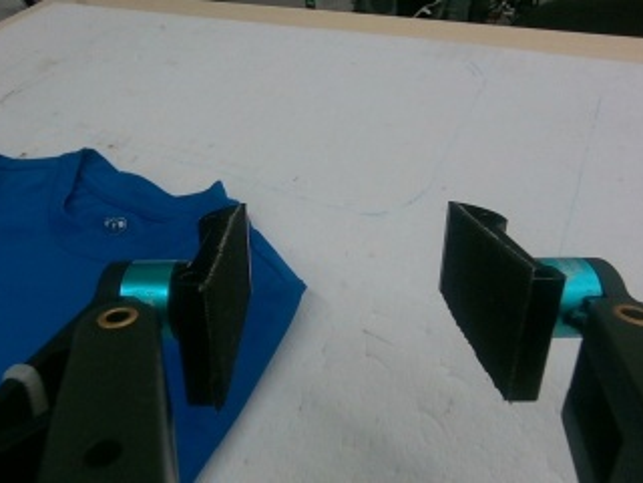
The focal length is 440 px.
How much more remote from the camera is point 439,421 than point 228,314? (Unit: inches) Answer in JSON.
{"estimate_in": 3.0}
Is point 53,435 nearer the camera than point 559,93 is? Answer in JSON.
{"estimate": true}
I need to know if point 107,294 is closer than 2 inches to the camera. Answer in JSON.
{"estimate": false}
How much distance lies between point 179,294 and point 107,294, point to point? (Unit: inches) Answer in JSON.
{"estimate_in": 0.5}
